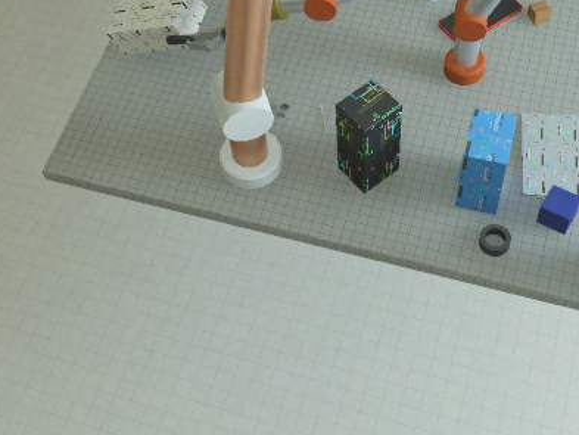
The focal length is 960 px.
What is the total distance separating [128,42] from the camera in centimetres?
174.2

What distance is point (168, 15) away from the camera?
1.679 metres

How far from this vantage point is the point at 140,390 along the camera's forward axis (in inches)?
92.24

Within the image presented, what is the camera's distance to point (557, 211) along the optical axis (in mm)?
1523

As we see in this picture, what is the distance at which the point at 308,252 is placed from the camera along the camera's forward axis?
2.502m

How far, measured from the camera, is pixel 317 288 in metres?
2.450

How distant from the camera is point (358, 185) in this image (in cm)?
161.3

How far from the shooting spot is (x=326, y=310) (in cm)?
241.8
